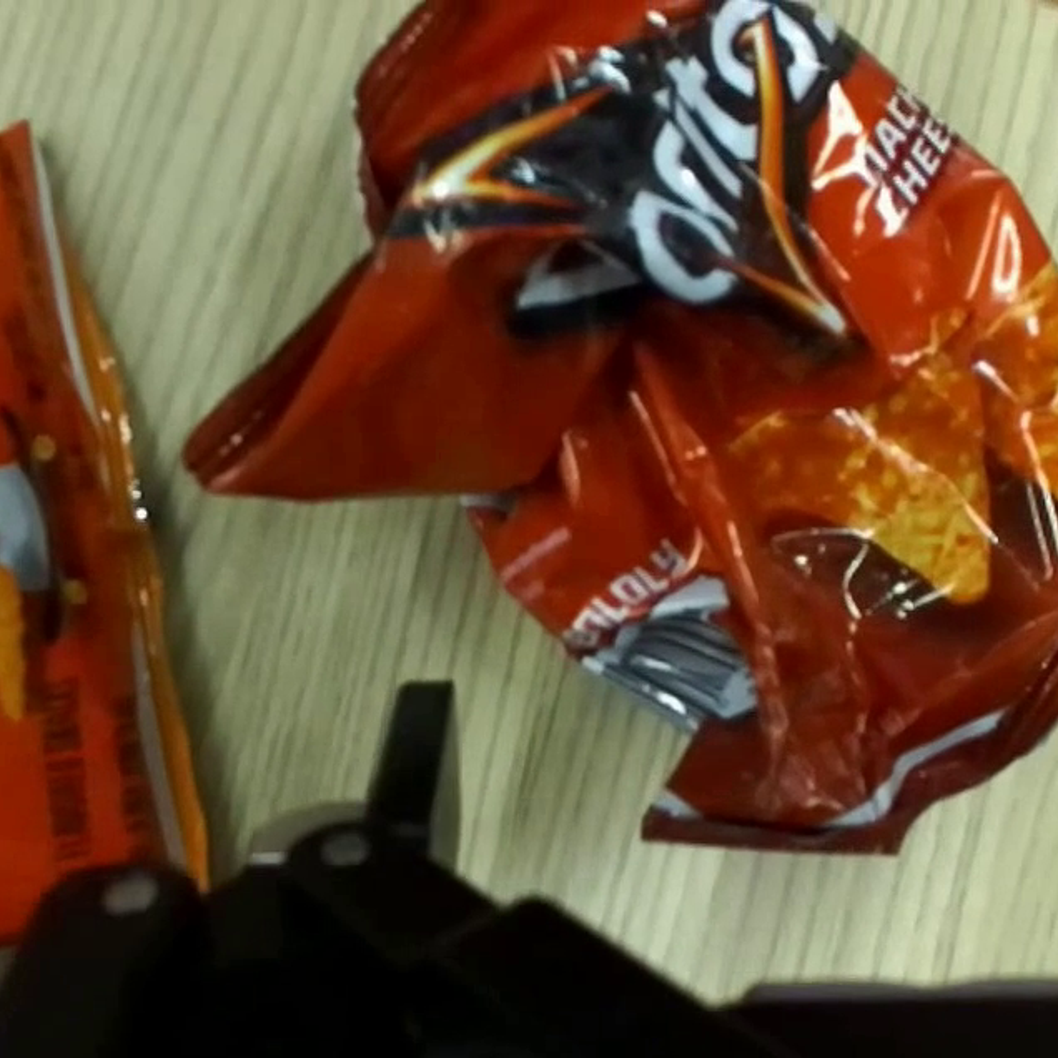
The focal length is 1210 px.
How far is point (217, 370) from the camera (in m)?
0.190
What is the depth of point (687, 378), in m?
0.155
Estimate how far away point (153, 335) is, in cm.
18.8
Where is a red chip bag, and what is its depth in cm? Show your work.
Location: (697, 330)
Opposite edges: (537, 616), (931, 115)
Size in the image = √((931 − 537)² + (616 − 115)²) = 637 px
Actual size ≈ 8.1 cm
Depth = focal length × actual size / size in the image = 1210 × 8.1 / 637 = 15.4 cm
